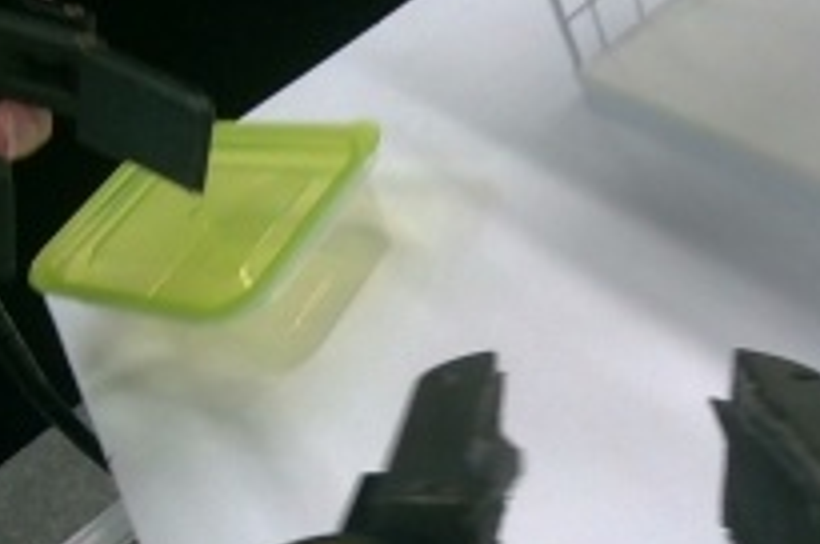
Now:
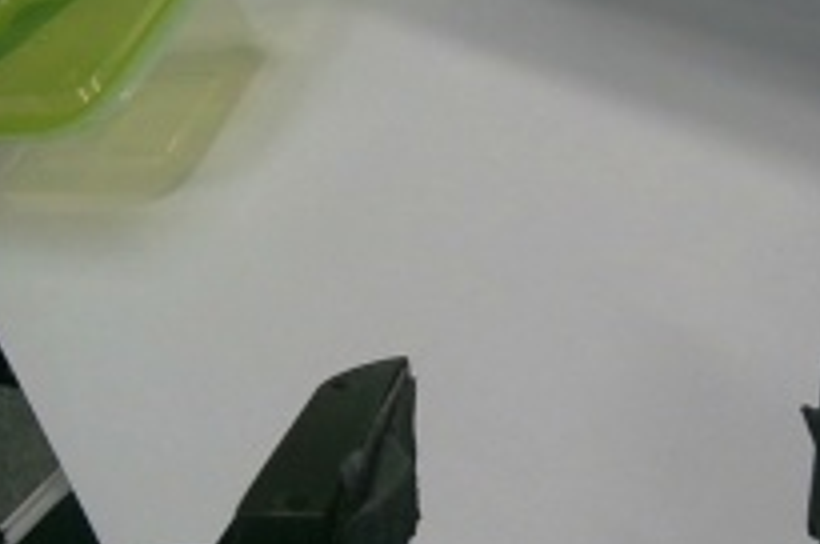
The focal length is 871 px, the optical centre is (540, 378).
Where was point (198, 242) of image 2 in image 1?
[324, 423]
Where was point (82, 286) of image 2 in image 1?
[210, 445]
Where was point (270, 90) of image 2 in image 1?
[399, 277]
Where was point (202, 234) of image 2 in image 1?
[328, 415]
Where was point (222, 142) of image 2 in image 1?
[351, 322]
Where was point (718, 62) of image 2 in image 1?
out of view
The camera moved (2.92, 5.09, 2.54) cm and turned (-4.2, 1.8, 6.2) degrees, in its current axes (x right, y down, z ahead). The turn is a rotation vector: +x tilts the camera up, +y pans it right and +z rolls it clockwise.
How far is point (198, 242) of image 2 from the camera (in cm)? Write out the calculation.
Same point in image 1: (324, 423)
Lens distortion: small
Corrected for the turn = (324, 423) rotated by (4.2, -1.8, -6.2) degrees = (298, 384)
Parallax in y = 384 − 242 = 142 px
Pixels from centre = 384 − 378 = 6 px
Depth = (focal length × move down − pixels from centre × move ahead) ÷ parallax = (871 × 5.09 − 6 × 2.54) ÷ 142 = (4433.39 − 15.24) ÷ 142 = 4418.15 ÷ 142 = 31.1 cm
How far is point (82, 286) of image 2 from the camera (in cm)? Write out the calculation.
Same point in image 1: (210, 445)
Lens distortion: small
Corrected for the turn = (210, 445) rotated by (4.2, -1.8, -6.2) degrees = (186, 419)
Parallax in y = 419 − 286 = 133 px
Pixels from centre = 419 − 378 = 41 px
Depth = (focal length × move down − pixels from centre × move ahead) ÷ parallax = (871 × 5.09 − 41 × 2.54) ÷ 133 = (4433.39 − 104.14) ÷ 133 = 4329.25 ÷ 133 = 32.6 cm
